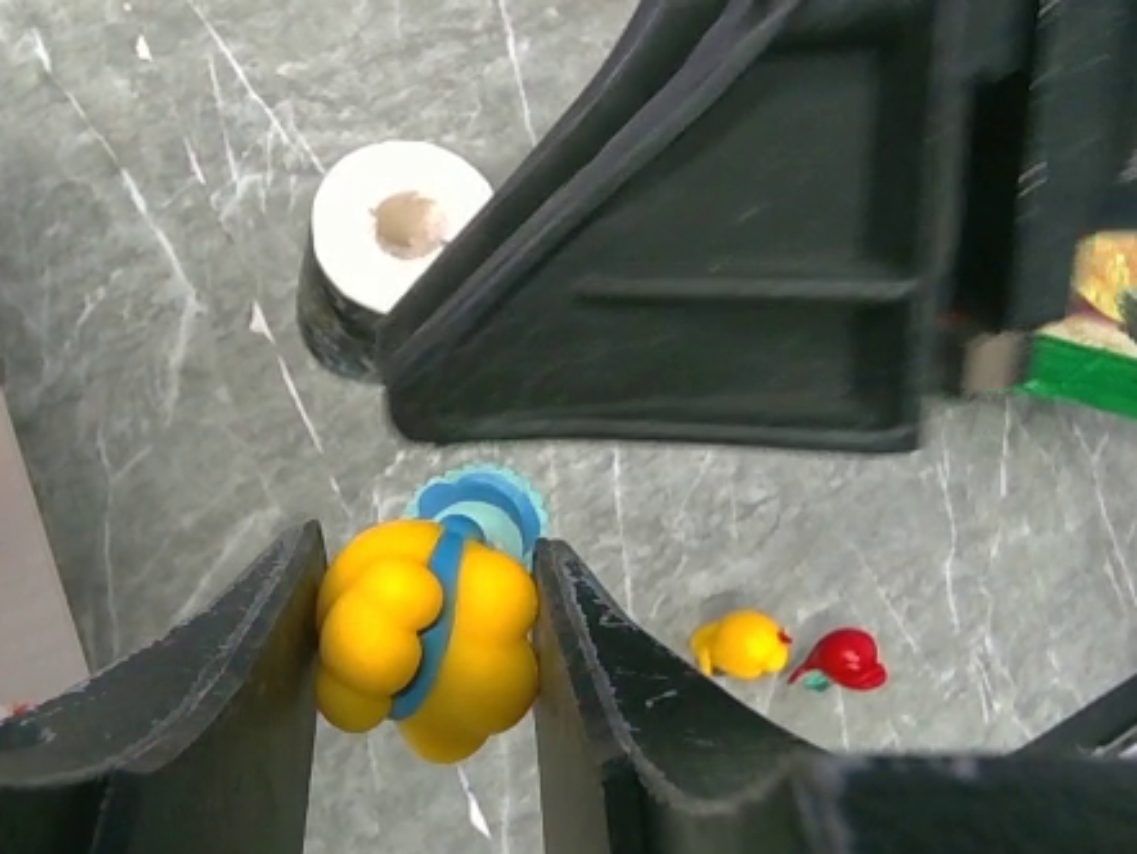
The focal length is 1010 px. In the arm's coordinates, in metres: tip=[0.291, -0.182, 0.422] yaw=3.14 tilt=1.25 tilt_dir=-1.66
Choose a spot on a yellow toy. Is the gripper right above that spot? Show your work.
Yellow toy: at (744, 646)
Spot straight below the gripper: (435, 555)
Offset right in the picture ~ 0.242 m
Offset up in the picture ~ 0.050 m, after correcting for the viewing angle (in raw pixels, the point is below the landing spot)
Picture right, in the arm's axes = (cos(yaw), sin(yaw)) = (cos(3.14), sin(3.14)) = (-1.000, 0.002)
Picture up, in the arm's axes = (-sin(yaw), cos(yaw)) = (-0.002, -1.000)
Move = offset right * picture right + offset up * picture up = 0.242 * (-1.000, 0.002) + 0.050 * (-0.002, -1.000) = (-0.242, -0.050) m
Goal = tip + move = (0.291, -0.182) + (-0.242, -0.050) = (0.049, -0.232) m
Length of the move = sqrt((-0.242)**2 + (-0.050)**2) = 0.247 m
Lined up (within 0.02 m)? 0.247 >= 0.02, so no
